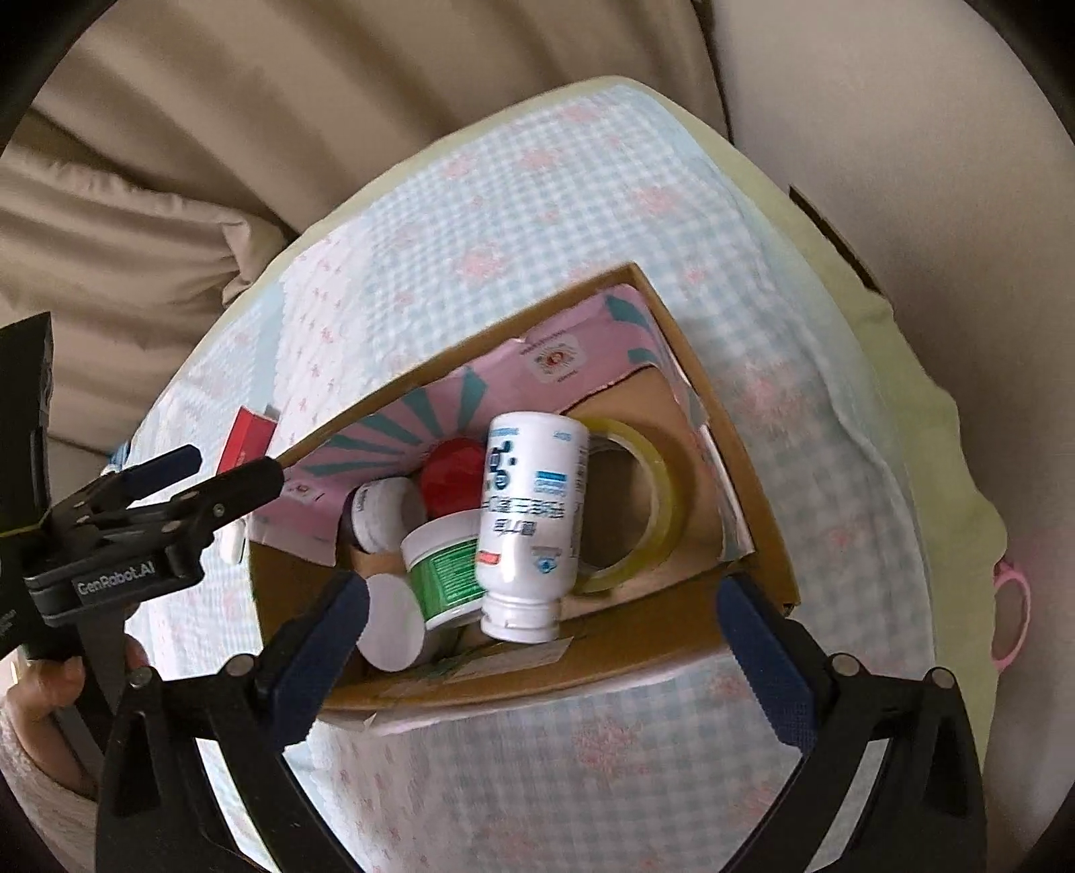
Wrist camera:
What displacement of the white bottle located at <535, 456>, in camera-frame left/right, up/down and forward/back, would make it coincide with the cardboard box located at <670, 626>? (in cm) right by 5.4, down by 6.9, back by 2.4
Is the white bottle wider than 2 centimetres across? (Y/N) Y.
